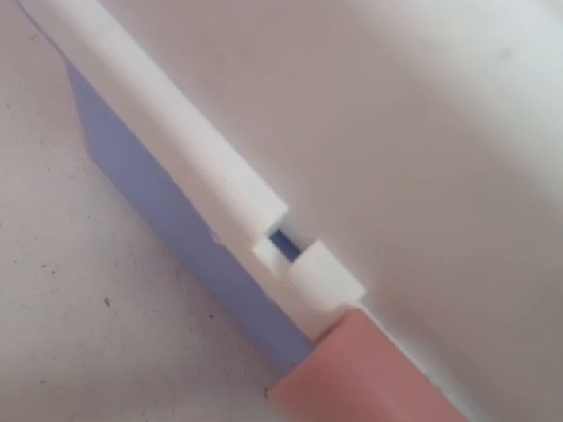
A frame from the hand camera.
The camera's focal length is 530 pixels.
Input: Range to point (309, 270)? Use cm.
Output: ~8.7 cm.
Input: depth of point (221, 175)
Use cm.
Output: ~9.1 cm.
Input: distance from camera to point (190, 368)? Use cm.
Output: ~15.7 cm.
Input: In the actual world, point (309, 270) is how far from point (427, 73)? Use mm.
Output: ~37 mm.
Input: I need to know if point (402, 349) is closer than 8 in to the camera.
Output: Yes.
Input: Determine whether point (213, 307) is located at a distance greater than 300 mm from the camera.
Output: No.
